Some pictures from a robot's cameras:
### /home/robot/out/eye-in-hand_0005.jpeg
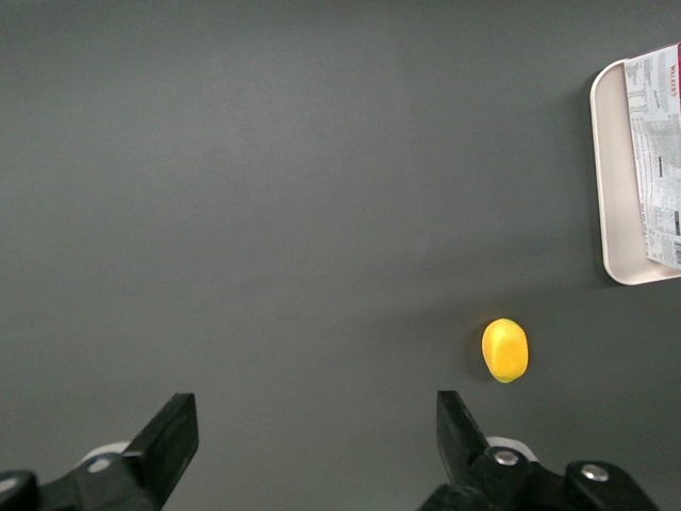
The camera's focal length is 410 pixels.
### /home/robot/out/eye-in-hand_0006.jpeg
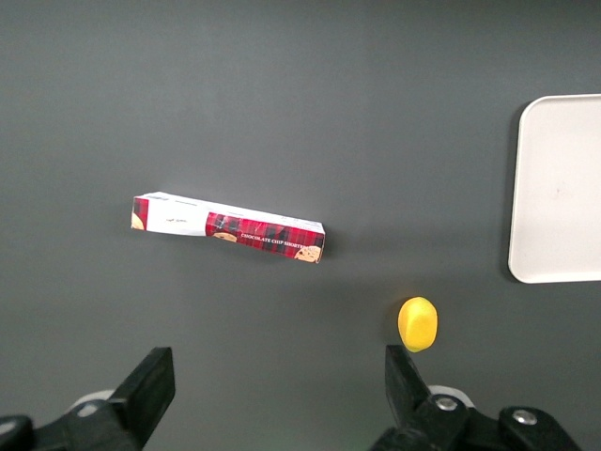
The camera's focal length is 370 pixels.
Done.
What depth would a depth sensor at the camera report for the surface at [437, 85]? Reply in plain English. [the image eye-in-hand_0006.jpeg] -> Approximately 49.3 cm.
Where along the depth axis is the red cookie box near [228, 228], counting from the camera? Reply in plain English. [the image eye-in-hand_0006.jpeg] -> Approximately 43.8 cm.
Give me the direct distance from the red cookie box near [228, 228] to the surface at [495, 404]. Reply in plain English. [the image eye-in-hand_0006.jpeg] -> About 51.9 cm apart.
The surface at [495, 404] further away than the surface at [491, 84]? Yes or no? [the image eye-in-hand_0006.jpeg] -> yes
